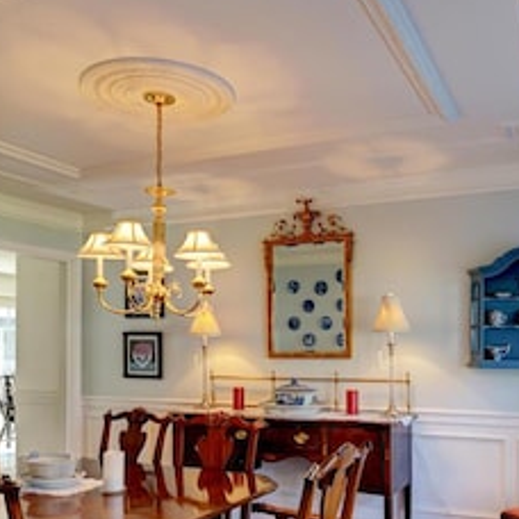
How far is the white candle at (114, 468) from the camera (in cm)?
260.7
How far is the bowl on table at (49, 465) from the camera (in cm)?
265.4
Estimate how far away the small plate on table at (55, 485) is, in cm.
260.4
